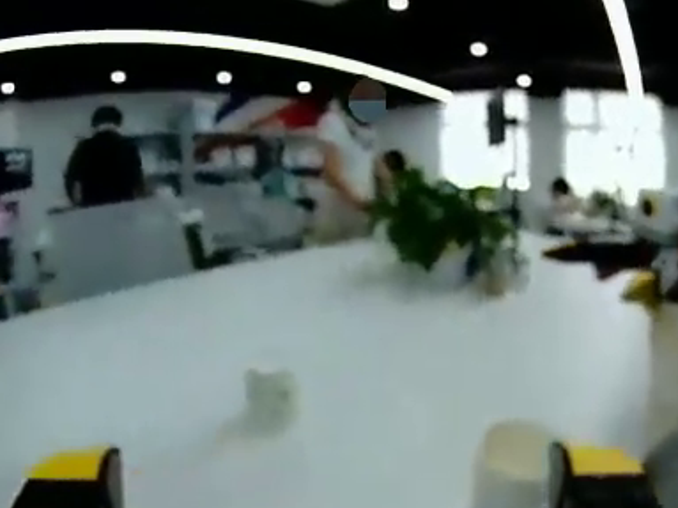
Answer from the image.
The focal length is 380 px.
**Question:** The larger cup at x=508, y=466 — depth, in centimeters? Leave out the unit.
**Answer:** 20.6

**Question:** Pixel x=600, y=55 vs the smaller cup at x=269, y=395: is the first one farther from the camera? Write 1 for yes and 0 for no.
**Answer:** 1

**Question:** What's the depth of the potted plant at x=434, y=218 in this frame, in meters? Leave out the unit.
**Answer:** 0.853

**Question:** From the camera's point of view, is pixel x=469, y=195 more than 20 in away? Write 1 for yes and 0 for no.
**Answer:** 1

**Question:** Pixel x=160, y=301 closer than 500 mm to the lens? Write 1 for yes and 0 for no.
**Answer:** 0

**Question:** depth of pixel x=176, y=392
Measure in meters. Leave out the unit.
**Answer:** 0.479

